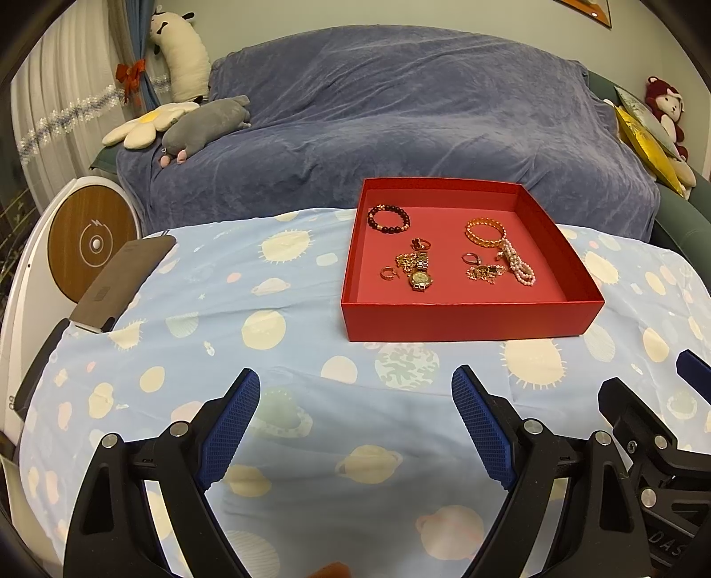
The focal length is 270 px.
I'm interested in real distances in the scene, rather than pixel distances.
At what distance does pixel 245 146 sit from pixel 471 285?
85.3 centimetres

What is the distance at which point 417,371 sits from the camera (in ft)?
0.694

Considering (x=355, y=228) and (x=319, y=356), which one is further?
(x=355, y=228)

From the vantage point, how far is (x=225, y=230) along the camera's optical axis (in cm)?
39.6

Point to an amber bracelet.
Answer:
[485, 231]

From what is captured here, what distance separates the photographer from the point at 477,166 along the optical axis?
26.24 inches

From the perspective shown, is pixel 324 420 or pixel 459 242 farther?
pixel 459 242

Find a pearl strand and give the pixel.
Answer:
[520, 267]

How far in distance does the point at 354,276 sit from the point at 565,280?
0.767 feet

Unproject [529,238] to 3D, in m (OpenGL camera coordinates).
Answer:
(0.237, 0.083, -0.318)

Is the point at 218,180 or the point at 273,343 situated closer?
the point at 273,343

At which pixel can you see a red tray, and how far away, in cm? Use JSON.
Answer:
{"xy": [462, 318], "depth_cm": 20.2}

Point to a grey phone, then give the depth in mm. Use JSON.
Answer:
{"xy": [120, 280], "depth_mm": 315}

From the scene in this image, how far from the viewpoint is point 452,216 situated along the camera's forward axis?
363 millimetres

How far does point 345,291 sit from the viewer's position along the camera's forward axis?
8.42 inches

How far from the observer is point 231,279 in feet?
1.008

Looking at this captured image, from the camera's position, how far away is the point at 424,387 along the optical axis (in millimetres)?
200

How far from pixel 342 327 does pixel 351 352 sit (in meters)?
0.028

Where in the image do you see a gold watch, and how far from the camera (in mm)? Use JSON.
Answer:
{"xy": [420, 276], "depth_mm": 278}

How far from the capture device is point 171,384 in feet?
0.696

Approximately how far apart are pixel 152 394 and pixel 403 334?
0.249m

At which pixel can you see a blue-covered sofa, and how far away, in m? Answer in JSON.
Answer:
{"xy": [400, 116], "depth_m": 0.833}

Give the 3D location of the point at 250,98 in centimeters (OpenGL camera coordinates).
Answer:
(-52.6, 99.0, -102.5)
